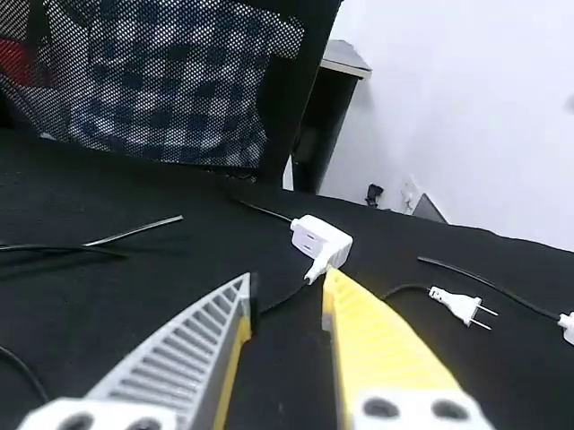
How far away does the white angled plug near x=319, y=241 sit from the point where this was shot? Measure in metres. Depth: 0.33 m.
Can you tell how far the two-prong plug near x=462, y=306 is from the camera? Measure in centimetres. 33 cm, roughly.
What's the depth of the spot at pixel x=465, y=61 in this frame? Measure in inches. 52 in.
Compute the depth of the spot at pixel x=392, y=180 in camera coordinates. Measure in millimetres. Estimated at 1721 mm.
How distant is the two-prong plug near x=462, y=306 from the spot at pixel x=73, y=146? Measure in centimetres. Roughly 39 cm in a straight line.
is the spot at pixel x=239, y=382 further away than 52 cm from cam No.
